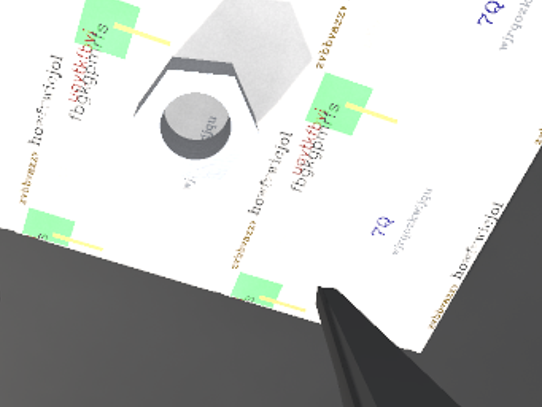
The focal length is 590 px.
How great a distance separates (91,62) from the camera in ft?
0.685

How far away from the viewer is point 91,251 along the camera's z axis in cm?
24.4

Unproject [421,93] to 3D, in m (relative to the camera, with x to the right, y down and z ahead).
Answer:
(0.056, -0.042, 0.227)

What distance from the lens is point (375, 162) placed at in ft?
0.781

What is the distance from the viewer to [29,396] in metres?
0.306

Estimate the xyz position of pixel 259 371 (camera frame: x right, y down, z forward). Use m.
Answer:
(-0.007, 0.083, 0.311)

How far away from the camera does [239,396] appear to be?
317 millimetres

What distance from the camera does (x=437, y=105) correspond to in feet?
0.754

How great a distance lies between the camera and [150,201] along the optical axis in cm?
23.6

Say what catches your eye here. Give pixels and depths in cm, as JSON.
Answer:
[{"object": "book", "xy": [315, 43], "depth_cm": 21.4}, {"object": "nut", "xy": [188, 150], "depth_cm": 21.5}]

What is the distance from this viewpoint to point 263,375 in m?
0.312
